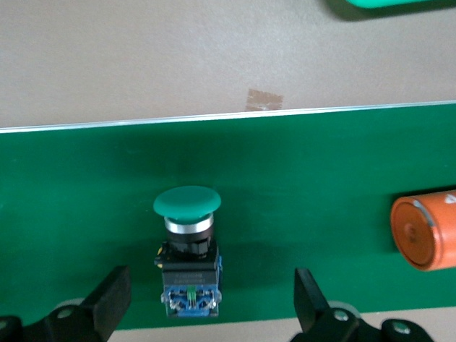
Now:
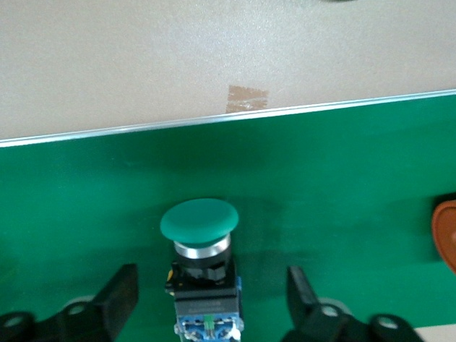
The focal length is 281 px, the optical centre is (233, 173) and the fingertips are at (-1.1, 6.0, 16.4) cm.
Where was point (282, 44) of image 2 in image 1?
[297, 55]
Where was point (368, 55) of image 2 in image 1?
[372, 69]
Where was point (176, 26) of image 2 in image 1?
[206, 34]
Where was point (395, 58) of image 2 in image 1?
[395, 73]
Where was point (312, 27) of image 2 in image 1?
[324, 42]
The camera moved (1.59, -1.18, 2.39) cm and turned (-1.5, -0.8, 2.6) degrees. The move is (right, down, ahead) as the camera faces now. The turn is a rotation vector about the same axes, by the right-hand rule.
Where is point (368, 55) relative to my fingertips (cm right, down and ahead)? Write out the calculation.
In image 1: (372, 69)
Lens distortion: small
With the camera's turn undone = (372, 69) rotated by (1.5, 0.8, -2.6) degrees = (373, 53)
Disparity in x = 373 - 368 = 5 px, too small to triangulate
Estimated depth ≈ 20.0 cm
Right of the camera ≈ 9.8 cm
Down from the camera ≈ -8.5 cm
Offset = (right, down, depth) - fingertips = (9.8, -8.5, 20.0) - (-1.1, 6.0, 16.4) = (10.9, -14.5, 3.6) cm
Between the fingers? no
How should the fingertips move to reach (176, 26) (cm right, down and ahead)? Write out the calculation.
In image 1: (206, 34)
Lens distortion: small
With the camera's turn undone = (206, 34) rotated by (1.5, 0.8, -2.6) degrees = (203, 26)
Disparity in x = 203 - 176 = 27 px
Pixels from centre = 203 - 233 = -30 px
Depth = (focal length × move right - pixels from centre × move ahead) / disparity = (281 × 1.59 - (-30) × 2.39) / 27 = (446.79 - (-71.7)) / 27 = 518.49 / 27 = 19.2 cm
Right of the camera ≈ -3.9 cm
Down from the camera ≈ -10.2 cm
Offset = (right, down, depth) - fingertips = (-3.9, -10.2, 19.2) - (-1.1, 6.0, 16.4) = (-2.8, -16.2, 2.8) cm
Between the fingers? no
